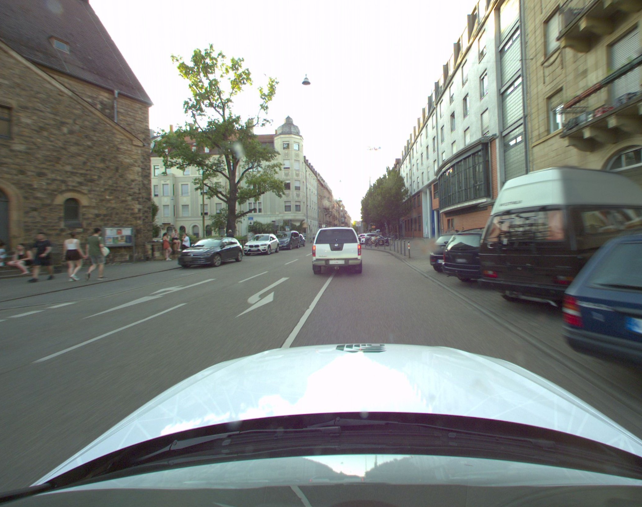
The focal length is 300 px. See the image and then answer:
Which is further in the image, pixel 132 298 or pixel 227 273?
pixel 227 273

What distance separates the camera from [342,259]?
10.4m

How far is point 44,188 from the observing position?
15.1 metres

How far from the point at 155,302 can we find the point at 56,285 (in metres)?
5.86

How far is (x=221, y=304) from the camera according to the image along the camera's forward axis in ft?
22.9

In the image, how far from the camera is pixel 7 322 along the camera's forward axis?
6.62 m

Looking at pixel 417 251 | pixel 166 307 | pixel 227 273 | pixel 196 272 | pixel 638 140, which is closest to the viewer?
pixel 166 307

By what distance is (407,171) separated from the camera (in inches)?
2134

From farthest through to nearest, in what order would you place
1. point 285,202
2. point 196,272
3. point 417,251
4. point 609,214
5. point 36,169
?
point 285,202, point 417,251, point 36,169, point 196,272, point 609,214

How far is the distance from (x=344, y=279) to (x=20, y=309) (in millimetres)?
7898

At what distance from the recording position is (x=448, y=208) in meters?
26.3

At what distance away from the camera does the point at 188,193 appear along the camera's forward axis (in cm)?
5507

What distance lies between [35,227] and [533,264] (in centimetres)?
1918

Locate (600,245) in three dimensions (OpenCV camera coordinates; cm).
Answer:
(286, -7, 271)

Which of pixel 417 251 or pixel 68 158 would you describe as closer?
pixel 68 158

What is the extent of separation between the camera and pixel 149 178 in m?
22.0

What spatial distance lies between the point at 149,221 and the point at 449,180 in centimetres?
2402

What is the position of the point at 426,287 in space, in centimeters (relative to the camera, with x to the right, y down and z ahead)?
(297, 91, 804)

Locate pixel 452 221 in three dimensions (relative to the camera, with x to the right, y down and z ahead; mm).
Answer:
(13403, -3189, 28537)

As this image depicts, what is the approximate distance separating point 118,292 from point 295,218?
43.2 metres

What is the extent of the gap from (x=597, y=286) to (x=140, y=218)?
20560 millimetres

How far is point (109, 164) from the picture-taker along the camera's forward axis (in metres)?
17.1

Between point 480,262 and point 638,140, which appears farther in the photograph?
point 638,140
